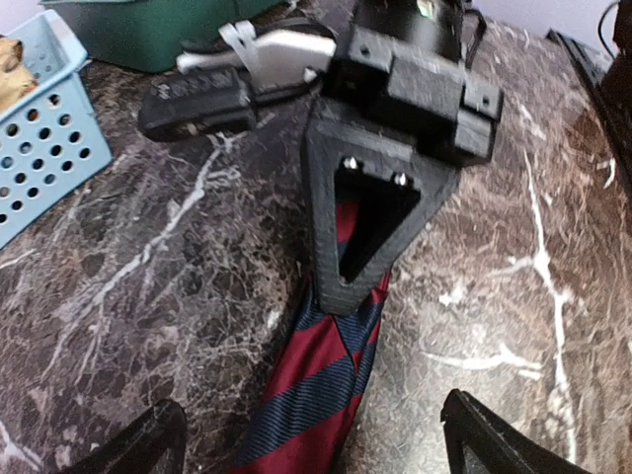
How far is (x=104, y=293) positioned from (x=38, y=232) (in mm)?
83

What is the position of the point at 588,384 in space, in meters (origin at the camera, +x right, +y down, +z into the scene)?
(0.161, 0.084, 0.135)

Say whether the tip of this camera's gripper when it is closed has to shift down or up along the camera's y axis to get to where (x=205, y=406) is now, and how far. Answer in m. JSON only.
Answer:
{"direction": "down", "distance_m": 0.022}

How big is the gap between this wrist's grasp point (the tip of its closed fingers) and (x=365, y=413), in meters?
0.056

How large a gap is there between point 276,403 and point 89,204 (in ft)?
0.573

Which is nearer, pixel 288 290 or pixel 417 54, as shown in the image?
pixel 417 54

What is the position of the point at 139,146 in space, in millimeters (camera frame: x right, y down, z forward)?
(-122, -66, 219)

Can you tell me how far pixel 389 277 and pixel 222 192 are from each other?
4.25 inches

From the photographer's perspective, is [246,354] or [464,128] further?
[246,354]

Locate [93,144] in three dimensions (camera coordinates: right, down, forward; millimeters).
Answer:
(-141, -61, 186)

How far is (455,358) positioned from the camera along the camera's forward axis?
149 millimetres

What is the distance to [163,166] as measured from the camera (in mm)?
208

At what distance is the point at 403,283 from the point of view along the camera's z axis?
16.9cm

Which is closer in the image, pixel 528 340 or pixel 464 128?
pixel 464 128

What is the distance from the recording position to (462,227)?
18.7 centimetres

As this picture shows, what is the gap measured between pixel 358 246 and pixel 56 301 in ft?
0.568

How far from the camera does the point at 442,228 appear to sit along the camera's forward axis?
187 mm

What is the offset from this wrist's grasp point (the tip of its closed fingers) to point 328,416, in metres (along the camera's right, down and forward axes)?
(0.006, 0.016, 0.029)

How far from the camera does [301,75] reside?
5.46 inches

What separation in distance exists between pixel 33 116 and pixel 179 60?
0.344ft

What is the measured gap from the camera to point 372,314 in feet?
0.477

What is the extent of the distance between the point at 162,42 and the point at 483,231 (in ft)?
0.941

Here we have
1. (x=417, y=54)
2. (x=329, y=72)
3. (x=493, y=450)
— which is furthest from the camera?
(x=329, y=72)

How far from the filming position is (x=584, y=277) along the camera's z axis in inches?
6.66

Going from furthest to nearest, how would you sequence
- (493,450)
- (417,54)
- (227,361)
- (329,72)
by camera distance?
(227,361)
(329,72)
(417,54)
(493,450)

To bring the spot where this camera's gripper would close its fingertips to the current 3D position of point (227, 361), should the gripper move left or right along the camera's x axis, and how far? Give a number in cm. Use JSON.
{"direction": "left", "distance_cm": 4.0}

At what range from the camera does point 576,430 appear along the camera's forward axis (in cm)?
12.3
